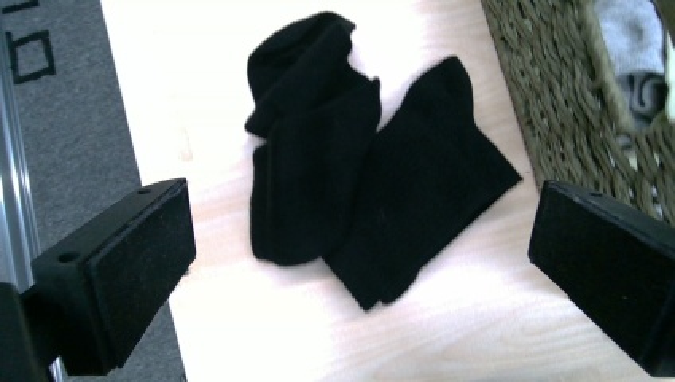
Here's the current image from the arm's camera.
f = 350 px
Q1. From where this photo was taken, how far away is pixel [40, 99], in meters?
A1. About 0.909 meters.

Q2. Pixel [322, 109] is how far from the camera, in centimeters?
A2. That's 21.4 centimeters.

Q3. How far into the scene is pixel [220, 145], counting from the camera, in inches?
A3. Roughly 8.9 inches from the viewpoint.

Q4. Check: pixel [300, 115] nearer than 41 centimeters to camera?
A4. Yes

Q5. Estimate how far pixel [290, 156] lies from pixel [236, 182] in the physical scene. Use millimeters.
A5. I'd say 42 millimeters.

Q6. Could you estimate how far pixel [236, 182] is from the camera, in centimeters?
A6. Pixel [236, 182] sits about 22.3 centimeters away.

